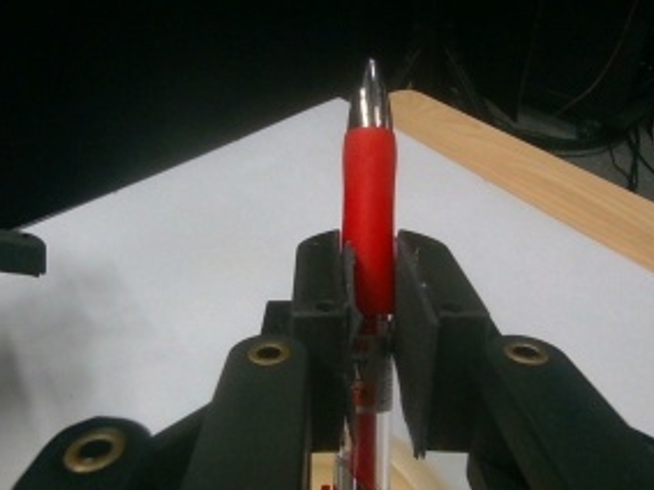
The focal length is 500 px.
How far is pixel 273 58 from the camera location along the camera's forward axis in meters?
0.797

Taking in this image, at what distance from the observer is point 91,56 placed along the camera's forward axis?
23.78 inches

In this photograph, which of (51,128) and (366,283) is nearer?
(366,283)

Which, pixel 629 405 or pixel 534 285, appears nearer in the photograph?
pixel 629 405

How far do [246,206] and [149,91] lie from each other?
357mm

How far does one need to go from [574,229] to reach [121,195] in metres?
0.369

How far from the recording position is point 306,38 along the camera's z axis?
2.718 ft

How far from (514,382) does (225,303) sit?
290mm

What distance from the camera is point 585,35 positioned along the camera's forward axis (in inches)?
50.43

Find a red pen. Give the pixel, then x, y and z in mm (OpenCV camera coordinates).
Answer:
(368,220), at (8, -5, 96)

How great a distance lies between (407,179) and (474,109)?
45.93 inches

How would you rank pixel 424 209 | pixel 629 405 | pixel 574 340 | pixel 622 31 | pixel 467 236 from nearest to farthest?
pixel 629 405, pixel 574 340, pixel 467 236, pixel 424 209, pixel 622 31

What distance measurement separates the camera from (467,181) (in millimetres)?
417

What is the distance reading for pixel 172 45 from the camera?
671 mm

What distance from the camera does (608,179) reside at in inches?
56.75

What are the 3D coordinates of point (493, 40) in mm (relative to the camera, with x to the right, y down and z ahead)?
(460, -566, 1399)

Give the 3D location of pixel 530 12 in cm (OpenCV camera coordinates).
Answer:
(52.3, -59.9, 130.2)

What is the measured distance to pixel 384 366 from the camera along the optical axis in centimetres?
9.3
